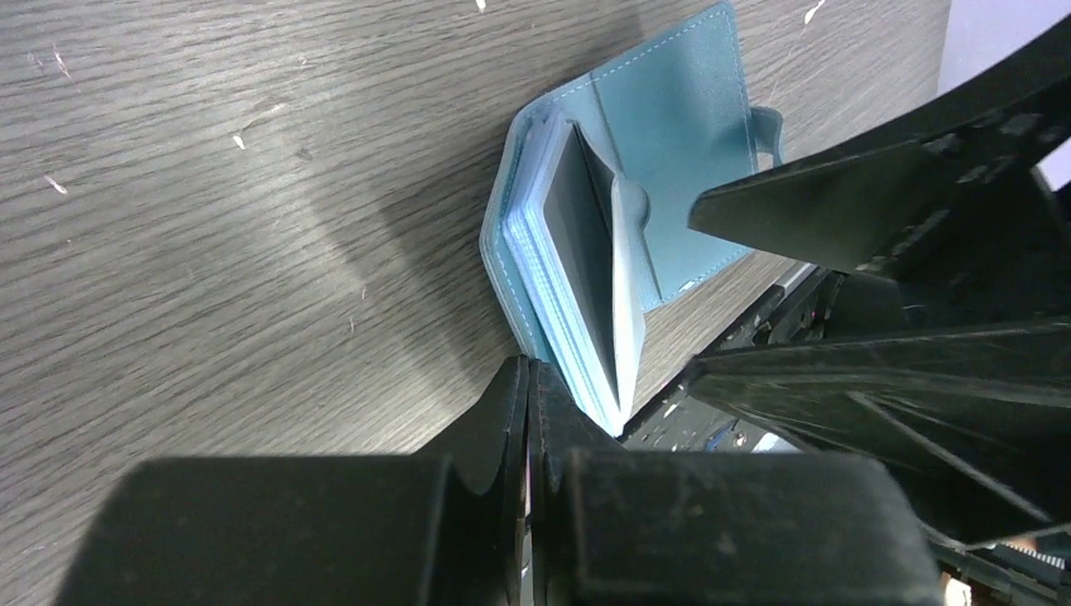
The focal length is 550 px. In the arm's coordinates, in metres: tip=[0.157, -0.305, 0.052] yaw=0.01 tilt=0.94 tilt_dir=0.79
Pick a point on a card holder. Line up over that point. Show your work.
Card holder: pixel (663, 119)
Spot straight below the gripper: (438, 337)
Gap right in the picture: about 0.080 m
Gap up in the picture: about 0.069 m
Picture right, in the arm's axes = (cos(yaw), sin(yaw)) = (cos(0.01), sin(0.01)) = (1.000, 0.010)
Picture up, in the arm's axes = (-sin(yaw), cos(yaw)) = (-0.010, 1.000)
Move = gap right * picture right + gap up * picture up = 0.080 * (1.000, 0.010) + 0.069 * (-0.010, 1.000) = (0.079, 0.070) m
Target = tip + move = (0.157, -0.305) + (0.079, 0.070) = (0.236, -0.235) m
Distance to move = sqrt(0.079^2 + 0.070^2) = 0.106 m
Already lined up (within 0.02 m)? 0.106 >= 0.02, so no
